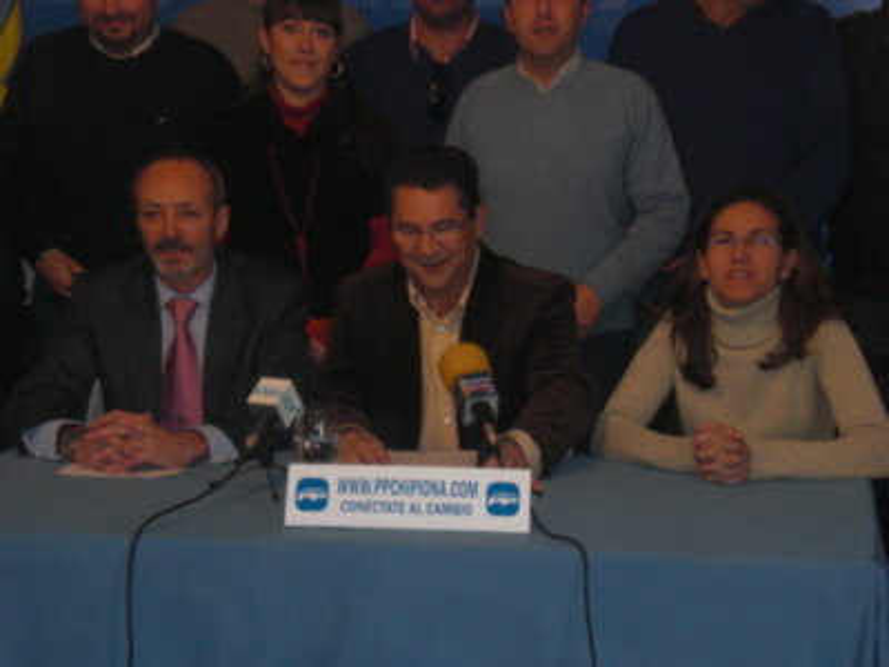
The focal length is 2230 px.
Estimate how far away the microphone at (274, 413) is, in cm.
381.0
